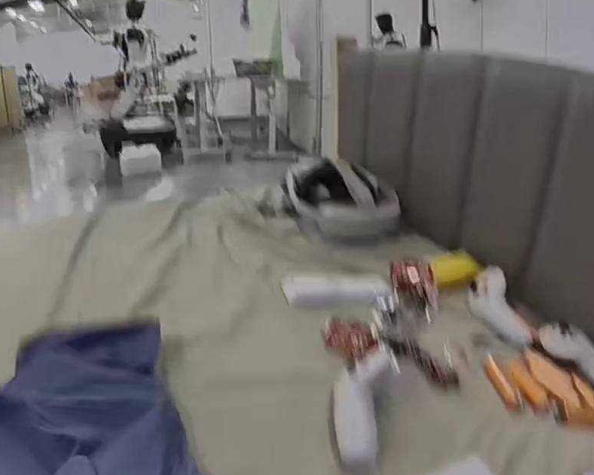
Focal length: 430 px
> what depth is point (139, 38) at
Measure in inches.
139.3 in.
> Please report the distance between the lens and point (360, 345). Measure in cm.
47.9 cm.
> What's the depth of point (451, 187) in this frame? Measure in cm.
71.8 cm.
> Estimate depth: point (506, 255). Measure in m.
0.617 m.
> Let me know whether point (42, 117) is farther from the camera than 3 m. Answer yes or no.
Yes.
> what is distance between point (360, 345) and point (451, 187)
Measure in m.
0.367 m.
